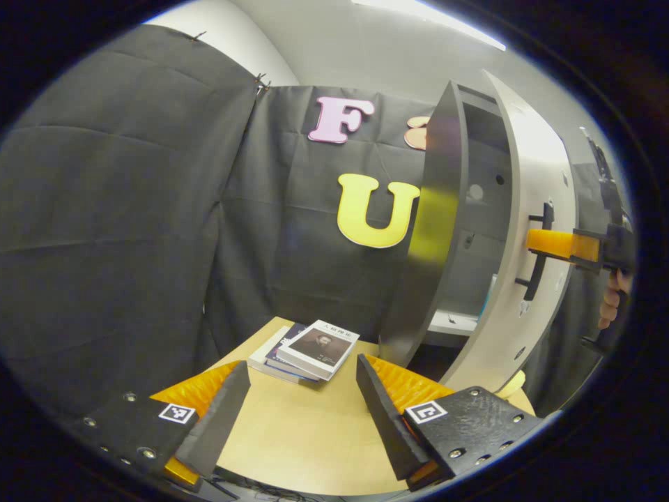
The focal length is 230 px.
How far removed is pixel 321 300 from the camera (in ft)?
3.230

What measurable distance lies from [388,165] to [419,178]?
15.4 cm

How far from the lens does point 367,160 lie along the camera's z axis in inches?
36.99

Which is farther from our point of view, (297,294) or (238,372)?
(297,294)

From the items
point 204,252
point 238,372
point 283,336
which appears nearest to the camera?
point 238,372

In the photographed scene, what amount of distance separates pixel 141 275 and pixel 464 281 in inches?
45.10

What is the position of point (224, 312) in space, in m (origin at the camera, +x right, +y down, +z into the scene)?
(-0.539, 0.354, 0.974)

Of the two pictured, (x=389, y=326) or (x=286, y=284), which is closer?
(x=389, y=326)

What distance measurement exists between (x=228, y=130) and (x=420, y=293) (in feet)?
3.604

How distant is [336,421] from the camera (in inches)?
16.87

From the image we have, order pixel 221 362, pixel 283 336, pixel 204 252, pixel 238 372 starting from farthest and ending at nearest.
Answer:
pixel 204 252
pixel 283 336
pixel 221 362
pixel 238 372

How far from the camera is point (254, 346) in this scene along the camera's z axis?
70.3cm

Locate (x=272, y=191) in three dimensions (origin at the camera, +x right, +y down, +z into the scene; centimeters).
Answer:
(-27.9, -31.2, 95.8)

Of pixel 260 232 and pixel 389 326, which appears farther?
pixel 260 232

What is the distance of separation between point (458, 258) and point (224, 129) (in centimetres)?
115.9

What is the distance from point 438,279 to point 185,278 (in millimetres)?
903

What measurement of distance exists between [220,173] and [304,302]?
791 mm

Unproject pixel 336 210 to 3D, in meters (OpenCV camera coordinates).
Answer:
(0.013, -0.200, 0.953)

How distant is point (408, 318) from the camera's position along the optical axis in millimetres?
515

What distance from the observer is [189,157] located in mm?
682

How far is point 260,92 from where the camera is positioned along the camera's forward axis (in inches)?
36.60

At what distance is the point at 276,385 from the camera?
0.527 metres

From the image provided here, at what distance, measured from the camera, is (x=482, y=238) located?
65.8cm
